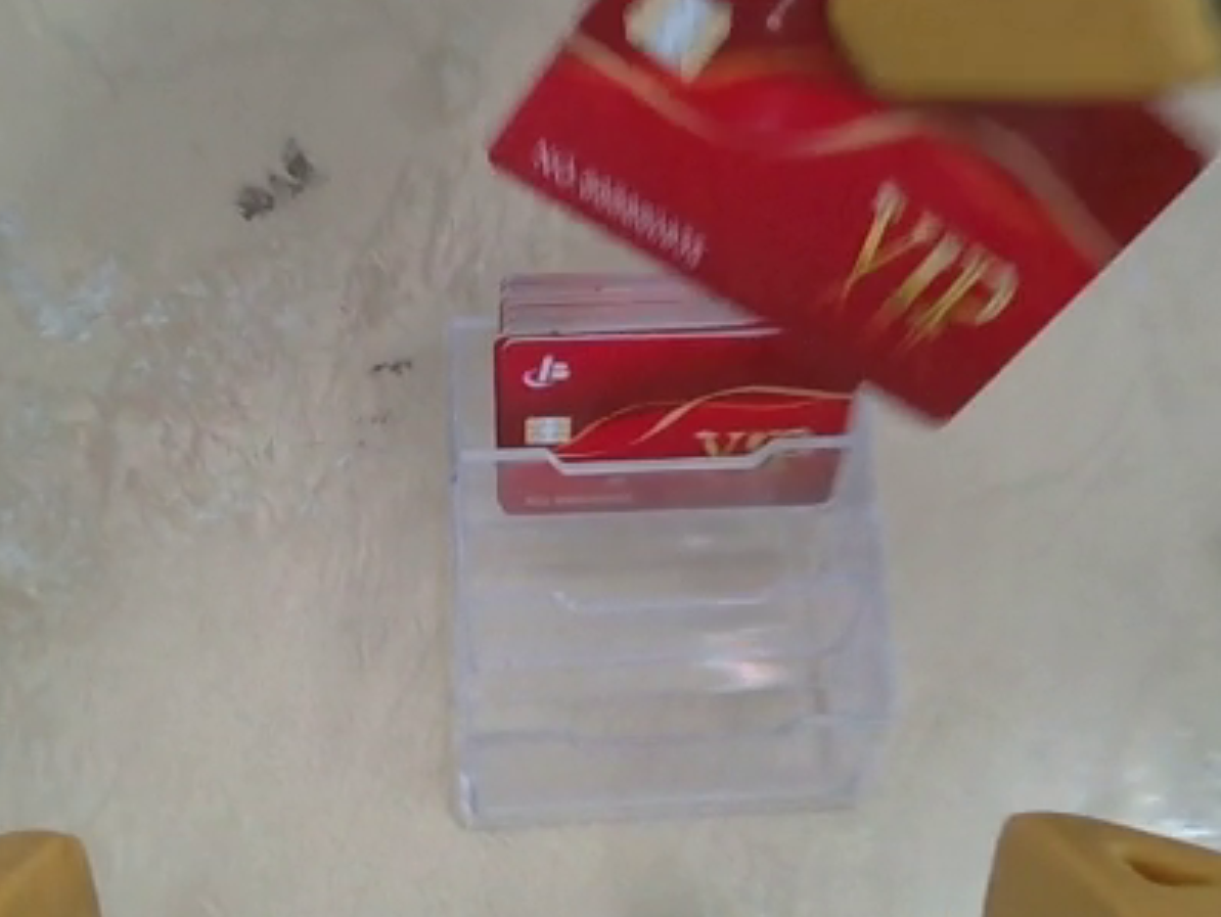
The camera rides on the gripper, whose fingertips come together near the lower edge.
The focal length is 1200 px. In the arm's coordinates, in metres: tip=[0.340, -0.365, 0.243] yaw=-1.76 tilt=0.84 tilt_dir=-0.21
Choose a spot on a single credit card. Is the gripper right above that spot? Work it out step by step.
Single credit card: pixel (842, 216)
Where the gripper would land: (508, 902)
Offset right in the image ~ 0.041 m
Offset up in the image ~ 0.081 m
Image right, in the arm's axes = (cos(yaw), sin(yaw)) = (cos(-1.76), sin(-1.76)) = (-0.188, -0.982)
Image up, in the arm's axes = (-sin(yaw), cos(yaw)) = (0.982, -0.188)
Move = offset right * image right + offset up * image up = 0.041 * (-0.188, -0.982) + 0.081 * (0.982, -0.188) = (0.072, -0.055) m
New position = tip + move = (0.340, -0.365) + (0.072, -0.055) = (0.412, -0.420) m
Distance to move = sqrt(0.072**2 + (-0.055)**2) = 0.091 m
Lined up (within 0.02 m)? 0.091 >= 0.02, so no
